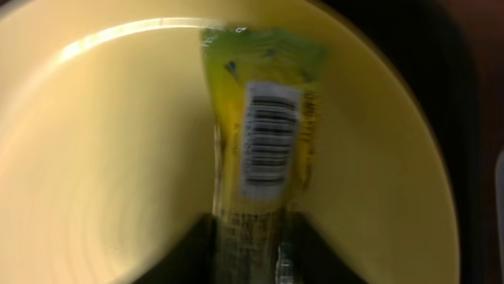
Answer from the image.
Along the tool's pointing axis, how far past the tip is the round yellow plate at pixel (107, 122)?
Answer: 1.8 centimeters
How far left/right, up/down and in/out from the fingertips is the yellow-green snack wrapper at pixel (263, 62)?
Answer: 0.4 centimeters right / 6.0 centimeters up / 1.3 centimeters forward
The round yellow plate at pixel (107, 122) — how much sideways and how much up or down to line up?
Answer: 5.4 centimeters left / 3.7 centimeters up
